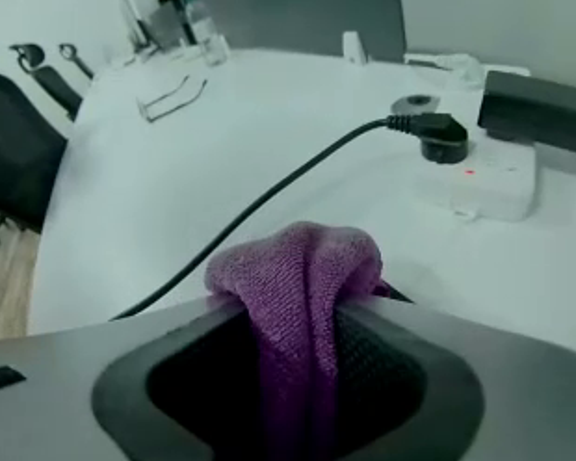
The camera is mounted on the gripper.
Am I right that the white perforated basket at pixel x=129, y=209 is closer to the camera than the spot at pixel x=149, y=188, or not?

I can't answer that: there isn't a white perforated basket in the photo.

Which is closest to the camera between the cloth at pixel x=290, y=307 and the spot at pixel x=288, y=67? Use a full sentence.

Between the cloth at pixel x=290, y=307 and the spot at pixel x=288, y=67, the one that comes first in depth is the cloth at pixel x=290, y=307.

